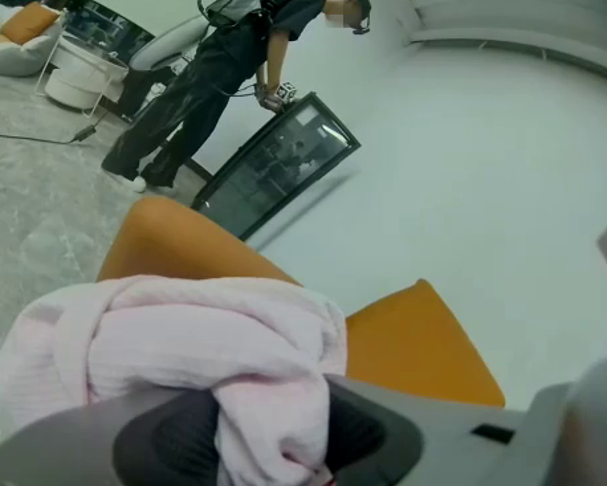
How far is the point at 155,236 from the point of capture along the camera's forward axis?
189mm

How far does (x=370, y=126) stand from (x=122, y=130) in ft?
6.021

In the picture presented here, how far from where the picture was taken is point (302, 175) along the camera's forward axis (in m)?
1.035

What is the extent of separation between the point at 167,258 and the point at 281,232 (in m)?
0.987

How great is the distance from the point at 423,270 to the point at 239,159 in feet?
3.253

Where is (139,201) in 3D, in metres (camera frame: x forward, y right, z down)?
(0.194, -0.192, -0.057)

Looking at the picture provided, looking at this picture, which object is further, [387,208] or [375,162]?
[375,162]

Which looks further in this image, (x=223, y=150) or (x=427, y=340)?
(x=223, y=150)

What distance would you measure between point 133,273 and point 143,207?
0.086 m

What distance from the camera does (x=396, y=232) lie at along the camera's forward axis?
2.485 feet

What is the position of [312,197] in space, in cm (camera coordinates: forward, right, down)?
(120.2, 5.3, -26.8)

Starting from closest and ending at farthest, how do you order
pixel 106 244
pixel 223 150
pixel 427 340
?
pixel 427 340
pixel 106 244
pixel 223 150

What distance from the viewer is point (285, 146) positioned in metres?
1.012

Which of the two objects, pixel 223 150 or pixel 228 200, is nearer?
pixel 228 200

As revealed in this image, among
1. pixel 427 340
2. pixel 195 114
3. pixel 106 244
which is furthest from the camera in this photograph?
pixel 195 114

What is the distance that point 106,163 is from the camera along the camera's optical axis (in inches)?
29.38

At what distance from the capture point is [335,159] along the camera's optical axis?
1.007m

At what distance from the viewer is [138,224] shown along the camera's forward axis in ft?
0.597

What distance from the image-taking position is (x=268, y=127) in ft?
3.271

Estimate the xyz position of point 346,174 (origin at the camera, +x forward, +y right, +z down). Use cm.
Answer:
(113.7, 24.6, -39.1)

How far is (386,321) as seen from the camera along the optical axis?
1.205ft

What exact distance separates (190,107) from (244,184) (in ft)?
1.581

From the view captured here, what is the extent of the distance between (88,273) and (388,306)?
88.8 cm
